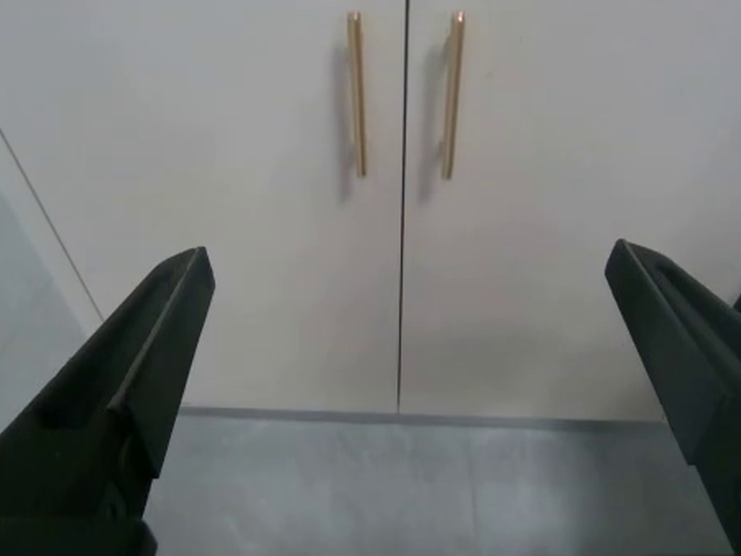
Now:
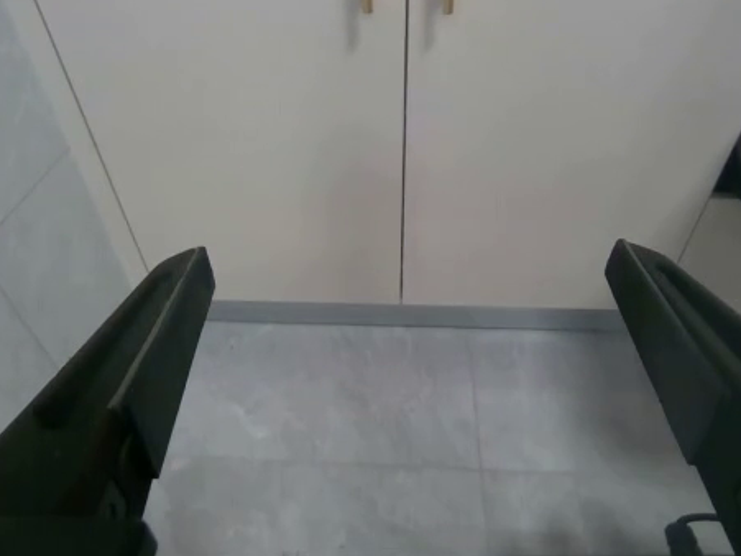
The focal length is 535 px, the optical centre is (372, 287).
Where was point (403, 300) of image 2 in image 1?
[400, 408]
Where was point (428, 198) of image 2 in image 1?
[424, 327]
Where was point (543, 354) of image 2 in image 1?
[544, 454]
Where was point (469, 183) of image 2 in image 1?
[467, 315]
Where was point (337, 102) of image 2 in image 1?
[328, 247]
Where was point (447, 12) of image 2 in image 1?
[444, 177]
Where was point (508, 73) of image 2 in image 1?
[508, 224]
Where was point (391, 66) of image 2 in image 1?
[385, 217]
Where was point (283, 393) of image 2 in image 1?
[277, 502]
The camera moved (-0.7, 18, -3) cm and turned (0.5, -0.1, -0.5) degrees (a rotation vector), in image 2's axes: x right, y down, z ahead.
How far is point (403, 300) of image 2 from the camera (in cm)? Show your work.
In image 1: (400, 408)
Lens distortion: small
With the camera's turn undone = (400, 408) rotated by (-0.5, 0.1, 0.5) degrees = (400, 413)
Shift in y = 413 − 300 = 113 px
Pixels from centre = 413 − 287 = 126 px
Depth = (focal length × move down − pixels from centre × move ahead) ÷ shift = (535 × 18 − 126 × (-3)) ÷ 113 = (9630 − (-378)) ÷ 113 = 10008 ÷ 113 = 88.6 cm
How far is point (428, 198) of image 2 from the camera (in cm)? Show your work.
In image 1: (424, 327)
Lens distortion: small
With the camera's turn undone = (424, 327) rotated by (-0.5, 0.1, 0.5) degrees = (425, 332)
Shift in y = 332 − 198 = 134 px
Pixels from centre = 332 − 287 = 45 px
Depth = (focal length × move down − pixels from centre × move ahead) ÷ shift = (535 × 18 − 45 × (-3)) ÷ 134 = (9630 − (-135)) ÷ 134 = 9765 ÷ 134 = 72.9 cm
